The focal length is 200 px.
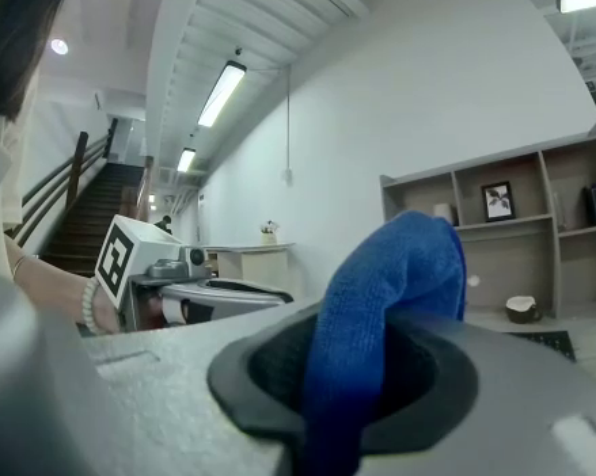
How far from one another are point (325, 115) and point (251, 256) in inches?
44.31

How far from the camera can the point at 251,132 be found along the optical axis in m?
2.48

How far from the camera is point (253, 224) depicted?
234.4cm

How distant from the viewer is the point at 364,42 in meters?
1.00

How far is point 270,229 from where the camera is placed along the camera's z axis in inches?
65.74

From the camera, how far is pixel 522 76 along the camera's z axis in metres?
0.34

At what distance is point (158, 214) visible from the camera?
4.87 metres

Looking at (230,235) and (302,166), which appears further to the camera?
(230,235)

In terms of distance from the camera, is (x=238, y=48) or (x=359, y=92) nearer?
(x=359, y=92)

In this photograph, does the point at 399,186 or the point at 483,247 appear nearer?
the point at 483,247

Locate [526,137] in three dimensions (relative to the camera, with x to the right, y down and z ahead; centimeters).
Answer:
(85.6, -35.2, 41.0)

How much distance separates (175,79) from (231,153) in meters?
1.37

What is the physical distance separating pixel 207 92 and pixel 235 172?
1150mm

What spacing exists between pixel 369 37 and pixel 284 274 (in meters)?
1.79

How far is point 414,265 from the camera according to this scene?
0.297ft

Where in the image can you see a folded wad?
(380,299)

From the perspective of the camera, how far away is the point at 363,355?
0.07m

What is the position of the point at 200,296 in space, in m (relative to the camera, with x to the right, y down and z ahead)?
(-0.079, 0.048, 0.166)
